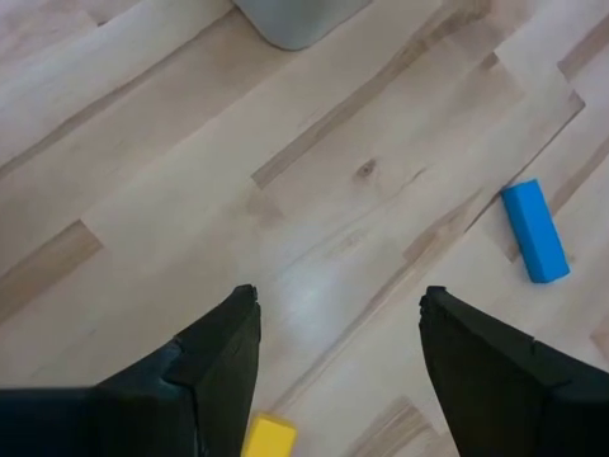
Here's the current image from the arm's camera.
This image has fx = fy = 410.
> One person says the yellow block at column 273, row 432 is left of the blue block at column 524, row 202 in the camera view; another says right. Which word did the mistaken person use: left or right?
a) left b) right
b
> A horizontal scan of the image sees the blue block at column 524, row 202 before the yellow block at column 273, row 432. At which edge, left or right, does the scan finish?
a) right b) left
b
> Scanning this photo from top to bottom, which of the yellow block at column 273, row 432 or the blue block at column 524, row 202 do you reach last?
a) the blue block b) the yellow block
b
